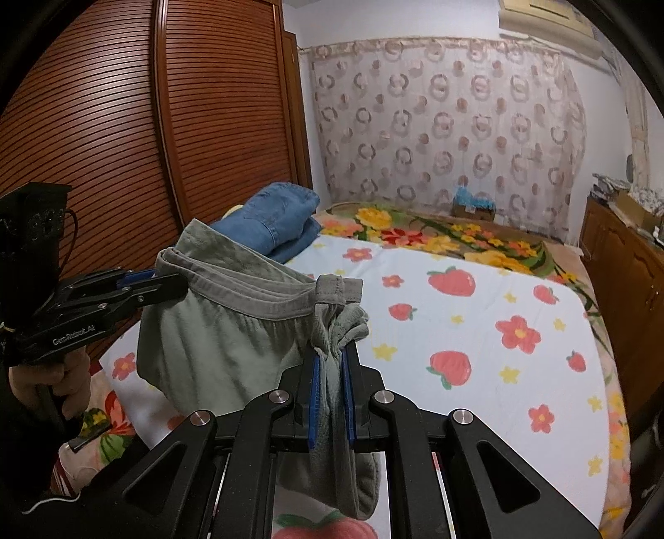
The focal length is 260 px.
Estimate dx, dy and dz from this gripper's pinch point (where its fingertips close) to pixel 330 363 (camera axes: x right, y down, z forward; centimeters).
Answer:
(0.0, -0.2, -1.7)

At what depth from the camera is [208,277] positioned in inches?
7.26

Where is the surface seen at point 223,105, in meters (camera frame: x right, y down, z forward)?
(-0.404, -0.697, 0.782)

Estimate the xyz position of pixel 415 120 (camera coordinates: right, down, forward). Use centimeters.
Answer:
(65.5, -124.1, 162.4)

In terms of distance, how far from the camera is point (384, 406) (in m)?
0.08

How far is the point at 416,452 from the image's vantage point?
0.191ft

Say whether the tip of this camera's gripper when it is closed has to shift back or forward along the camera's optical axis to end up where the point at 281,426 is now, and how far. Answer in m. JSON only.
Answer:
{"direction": "back", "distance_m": 0.055}

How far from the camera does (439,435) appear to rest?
0.225 feet

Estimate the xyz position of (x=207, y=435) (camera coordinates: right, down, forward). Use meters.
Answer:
(-0.037, 0.046, 0.065)

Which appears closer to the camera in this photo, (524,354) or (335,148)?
(524,354)

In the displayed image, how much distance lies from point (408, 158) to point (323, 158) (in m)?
0.75

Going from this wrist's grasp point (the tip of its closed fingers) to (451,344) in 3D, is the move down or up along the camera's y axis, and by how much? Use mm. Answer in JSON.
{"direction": "down", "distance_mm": 40}

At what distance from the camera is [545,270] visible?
2.870 feet

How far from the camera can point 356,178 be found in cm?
212.3

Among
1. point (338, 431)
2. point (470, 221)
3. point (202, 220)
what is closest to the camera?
point (338, 431)

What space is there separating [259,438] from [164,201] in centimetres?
88.5

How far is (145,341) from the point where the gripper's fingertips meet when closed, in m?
0.15

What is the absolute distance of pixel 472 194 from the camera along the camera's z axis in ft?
5.67

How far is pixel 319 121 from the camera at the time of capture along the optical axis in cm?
193.7

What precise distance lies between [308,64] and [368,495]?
250.0 centimetres

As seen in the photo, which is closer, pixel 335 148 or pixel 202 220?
pixel 202 220

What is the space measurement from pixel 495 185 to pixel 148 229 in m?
2.12

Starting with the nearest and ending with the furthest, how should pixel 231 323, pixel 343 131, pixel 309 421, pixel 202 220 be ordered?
pixel 309 421
pixel 231 323
pixel 202 220
pixel 343 131

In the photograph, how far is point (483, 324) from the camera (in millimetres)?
322

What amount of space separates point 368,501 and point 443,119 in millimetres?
2120

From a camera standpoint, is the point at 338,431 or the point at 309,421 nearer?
the point at 309,421

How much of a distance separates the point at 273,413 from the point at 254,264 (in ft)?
0.44
